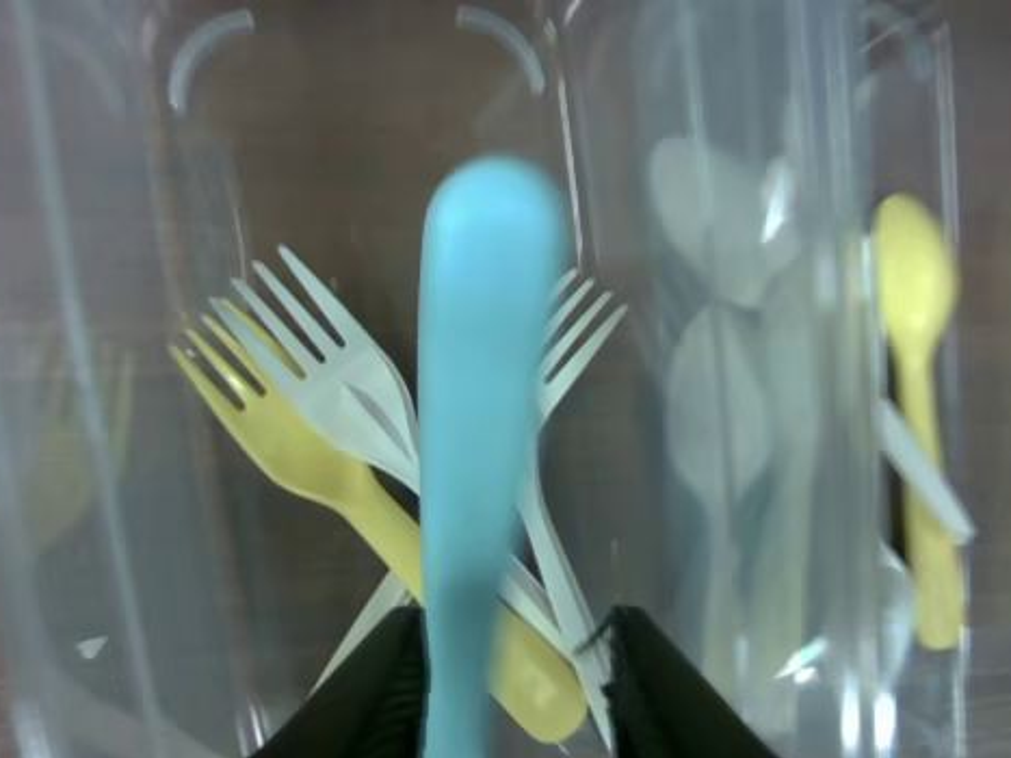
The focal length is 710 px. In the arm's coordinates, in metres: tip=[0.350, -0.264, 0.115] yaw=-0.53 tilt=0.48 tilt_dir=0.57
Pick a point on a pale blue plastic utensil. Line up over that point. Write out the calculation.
Pale blue plastic utensil: pixel (473, 429)
Spot straight below the gripper: (432, 497)
Offset right in the image ≈ 0.012 m
Offset up in the image ≈ 0.019 m
Image right, in the arm's axes = (cos(yaw), sin(yaw)) = (cos(-0.53), sin(-0.53)) = (0.863, -0.506)
Image up, in the arm's axes = (-sin(yaw), cos(yaw)) = (0.506, 0.863)
Move = offset right × image right + offset up × image up = 0.012 × (0.863, -0.506) + 0.019 × (0.506, 0.863) = (0.020, 0.010) m
Goal = tip + move = (0.350, -0.264) + (0.020, 0.010) = (0.370, -0.254) m
Length of the move = √(0.020² + 0.010²) = 0.022 m
Already lined up (within 0.02 m)? 0.022 ≥ 0.02, so no
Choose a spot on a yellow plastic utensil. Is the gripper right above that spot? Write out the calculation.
Yellow plastic utensil: pixel (304, 464)
Spot straight below the gripper: (432, 497)
Offset right in the image ≈ -0.035 m
Offset up in the image ≈ 0.011 m
Image right, in the arm's axes = (cos(yaw), sin(yaw)) = (cos(-0.53), sin(-0.53)) = (0.863, -0.506)
Image up, in the arm's axes = (-sin(yaw), cos(yaw)) = (0.506, 0.863)
Move = offset right × image right + offset up × image up = -0.035 × (0.863, -0.506) + 0.011 × (0.506, 0.863) = (-0.025, 0.027) m
Goal = tip + move = (0.350, -0.264) + (-0.025, 0.027) = (0.325, -0.237) m
Length of the move = √((-0.025)² + 0.027²) = 0.037 m
Lined up (within 0.02 m)? 0.037 ≥ 0.02, so no
